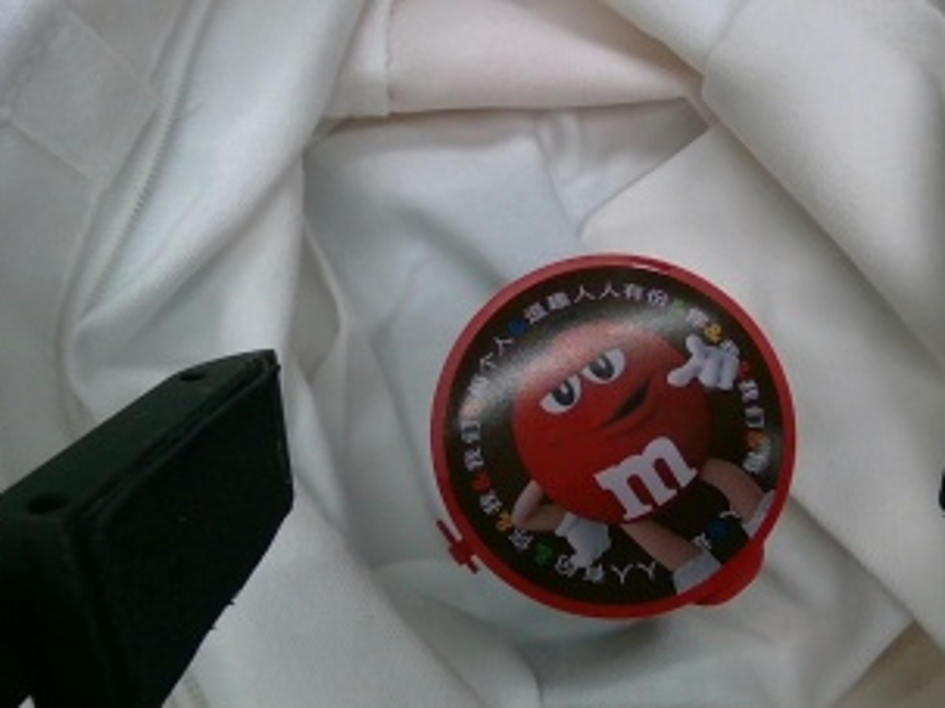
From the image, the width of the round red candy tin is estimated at 64mm.
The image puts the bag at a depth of 157mm.
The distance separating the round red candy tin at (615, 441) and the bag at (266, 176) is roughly 106mm.
